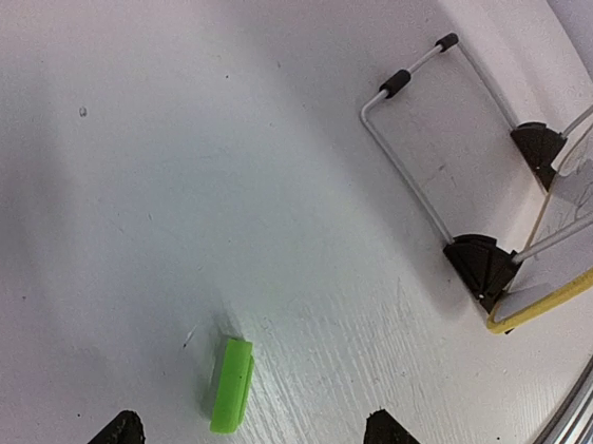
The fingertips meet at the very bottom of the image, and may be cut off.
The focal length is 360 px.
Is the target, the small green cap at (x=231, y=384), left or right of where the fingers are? Left.
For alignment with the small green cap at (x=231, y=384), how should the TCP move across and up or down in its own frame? 12 mm to the left, 27 mm down.
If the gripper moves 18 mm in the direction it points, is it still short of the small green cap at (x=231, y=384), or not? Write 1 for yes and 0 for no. 1
